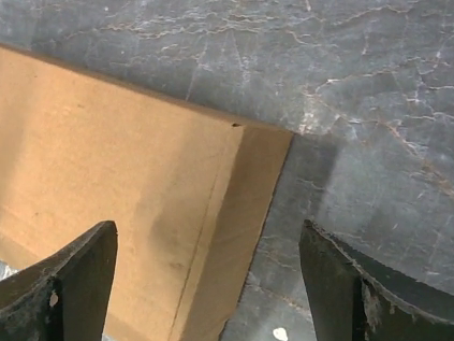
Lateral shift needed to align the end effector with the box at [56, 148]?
Approximately 2.7 inches left.
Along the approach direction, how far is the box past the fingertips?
2.1 inches from the fingertips.
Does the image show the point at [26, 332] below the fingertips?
Yes.
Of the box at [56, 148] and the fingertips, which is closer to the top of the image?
The box at [56, 148] is nearer the top of the image than the fingertips.
